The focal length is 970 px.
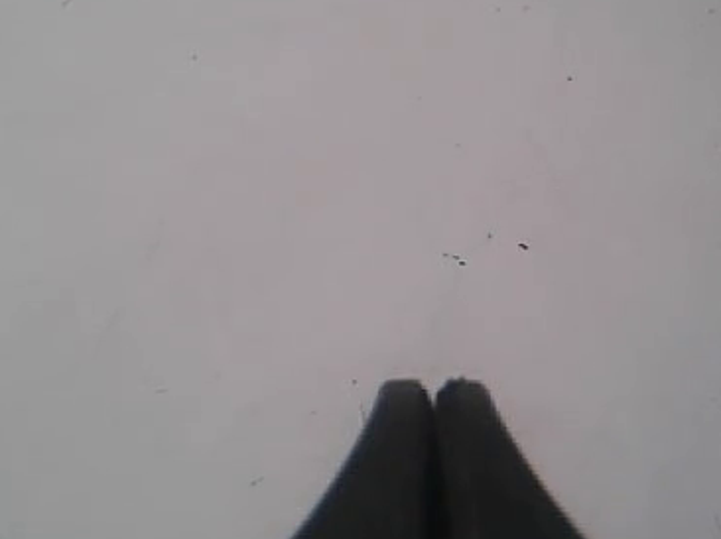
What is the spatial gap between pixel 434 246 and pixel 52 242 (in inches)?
5.37

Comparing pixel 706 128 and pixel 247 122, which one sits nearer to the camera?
pixel 706 128

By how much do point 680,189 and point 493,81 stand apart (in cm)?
9.6

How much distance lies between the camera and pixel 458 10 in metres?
0.442

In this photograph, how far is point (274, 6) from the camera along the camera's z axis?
0.455 m

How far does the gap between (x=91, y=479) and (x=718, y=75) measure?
284 mm

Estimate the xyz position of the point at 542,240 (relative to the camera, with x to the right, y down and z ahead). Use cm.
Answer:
(6.4, -1.0, 33.5)

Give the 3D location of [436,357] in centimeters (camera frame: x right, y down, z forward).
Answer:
(2.4, 2.7, 30.4)

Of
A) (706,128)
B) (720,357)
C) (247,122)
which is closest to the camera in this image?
(720,357)

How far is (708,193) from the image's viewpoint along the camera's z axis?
1.130ft

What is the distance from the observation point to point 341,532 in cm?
8.4

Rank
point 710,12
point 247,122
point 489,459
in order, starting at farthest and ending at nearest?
1. point 710,12
2. point 247,122
3. point 489,459

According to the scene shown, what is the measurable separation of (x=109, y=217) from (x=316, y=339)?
0.329ft

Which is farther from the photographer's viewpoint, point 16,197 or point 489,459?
point 16,197

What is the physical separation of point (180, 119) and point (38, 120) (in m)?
0.059

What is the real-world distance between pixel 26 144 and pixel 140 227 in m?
0.075

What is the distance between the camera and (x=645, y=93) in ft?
1.272

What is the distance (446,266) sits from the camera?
1.082 feet

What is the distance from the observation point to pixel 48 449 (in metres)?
0.294

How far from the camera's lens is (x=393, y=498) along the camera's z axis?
89mm

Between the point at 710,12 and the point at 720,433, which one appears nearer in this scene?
the point at 720,433

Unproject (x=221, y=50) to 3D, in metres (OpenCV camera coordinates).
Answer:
(-0.062, -0.099, 0.433)

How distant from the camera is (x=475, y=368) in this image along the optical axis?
0.982 feet
